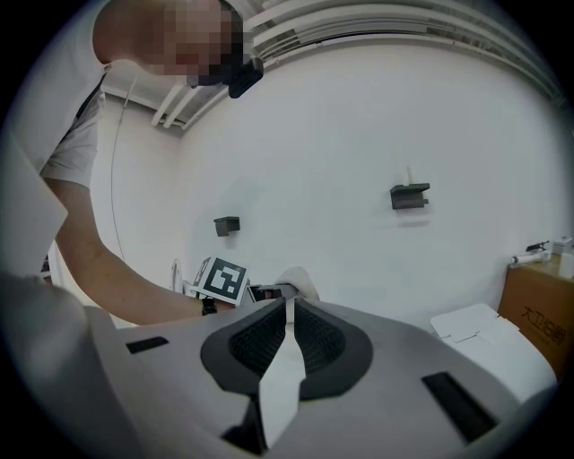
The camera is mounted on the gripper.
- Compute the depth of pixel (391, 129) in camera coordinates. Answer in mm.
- 557 mm.
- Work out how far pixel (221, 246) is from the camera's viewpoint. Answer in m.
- 1.126 m.
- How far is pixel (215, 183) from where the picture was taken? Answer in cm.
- 114.7 cm.
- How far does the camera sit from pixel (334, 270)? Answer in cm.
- 72.8 cm.
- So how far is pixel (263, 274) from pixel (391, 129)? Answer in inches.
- 49.3 in.
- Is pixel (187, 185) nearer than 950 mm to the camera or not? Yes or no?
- No.
